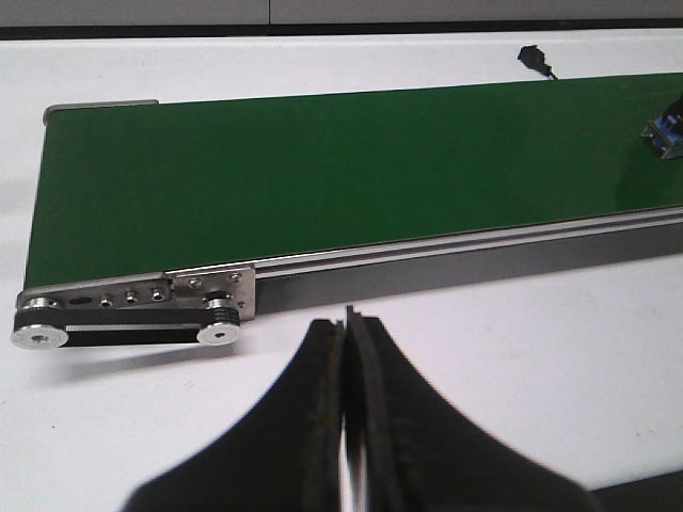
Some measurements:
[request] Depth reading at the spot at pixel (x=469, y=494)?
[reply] Somewhere near 5.8 cm.
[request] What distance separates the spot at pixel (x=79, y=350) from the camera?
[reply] Roughly 34.8 cm.
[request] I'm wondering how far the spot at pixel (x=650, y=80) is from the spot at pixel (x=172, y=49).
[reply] Just about 46.1 cm.
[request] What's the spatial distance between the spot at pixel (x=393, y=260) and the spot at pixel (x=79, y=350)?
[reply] About 21.6 cm, straight-line.
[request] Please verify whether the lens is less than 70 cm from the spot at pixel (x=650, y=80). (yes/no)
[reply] yes
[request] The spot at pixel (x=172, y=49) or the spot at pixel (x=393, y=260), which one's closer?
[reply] I'd say the spot at pixel (x=393, y=260).
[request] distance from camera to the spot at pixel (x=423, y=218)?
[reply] Estimated at 35.6 cm.
